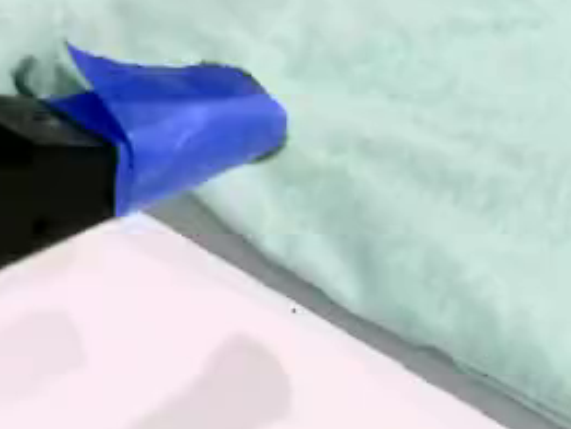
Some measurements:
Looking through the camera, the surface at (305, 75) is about 16.4 cm away.
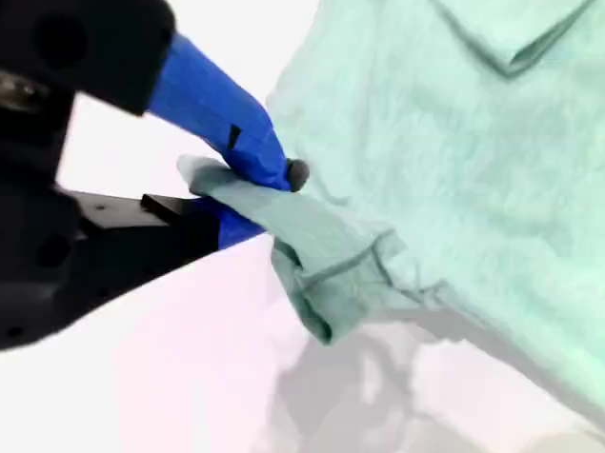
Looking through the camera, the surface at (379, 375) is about 12.2 cm away.
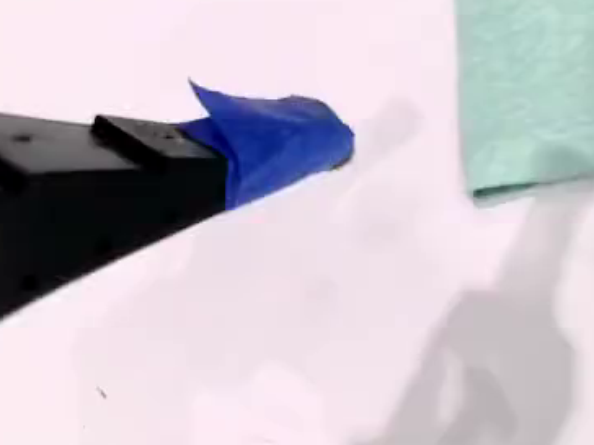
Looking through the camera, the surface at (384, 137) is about 17.3 cm away.
